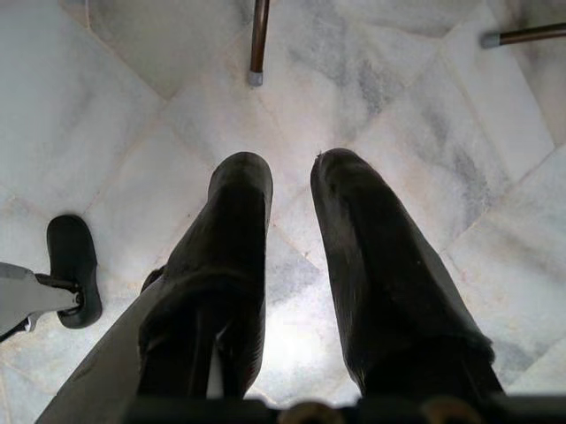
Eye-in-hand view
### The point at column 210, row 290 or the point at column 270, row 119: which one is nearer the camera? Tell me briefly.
It's the point at column 210, row 290.

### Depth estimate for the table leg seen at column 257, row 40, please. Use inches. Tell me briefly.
The depth is 21.8 in.

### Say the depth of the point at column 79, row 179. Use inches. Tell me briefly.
I'd say 23.8 in.

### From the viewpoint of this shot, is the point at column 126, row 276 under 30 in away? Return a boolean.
True

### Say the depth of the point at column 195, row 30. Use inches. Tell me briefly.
It's about 23.9 in away.

